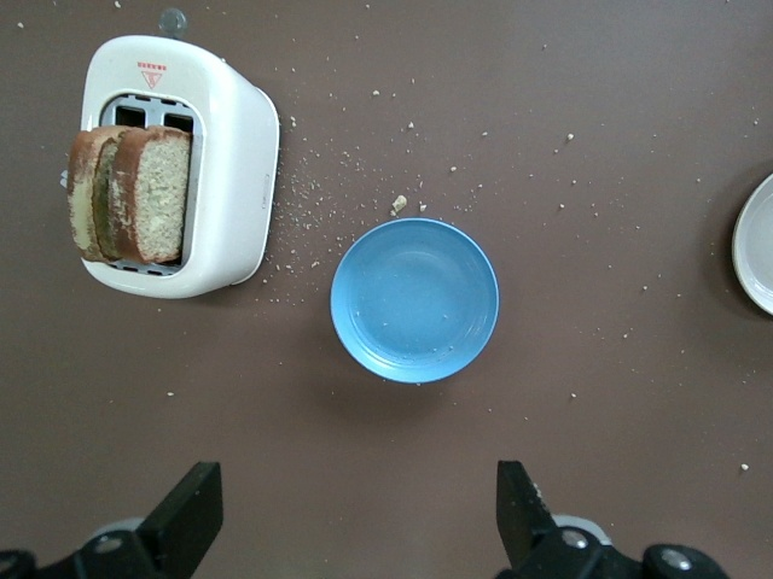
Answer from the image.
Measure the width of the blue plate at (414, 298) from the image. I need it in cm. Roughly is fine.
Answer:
20 centimeters.
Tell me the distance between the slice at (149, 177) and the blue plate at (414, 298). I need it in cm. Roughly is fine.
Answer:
32 centimeters.
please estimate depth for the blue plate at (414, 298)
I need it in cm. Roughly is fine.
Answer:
57 centimeters.
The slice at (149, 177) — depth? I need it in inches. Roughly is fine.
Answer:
14 inches.
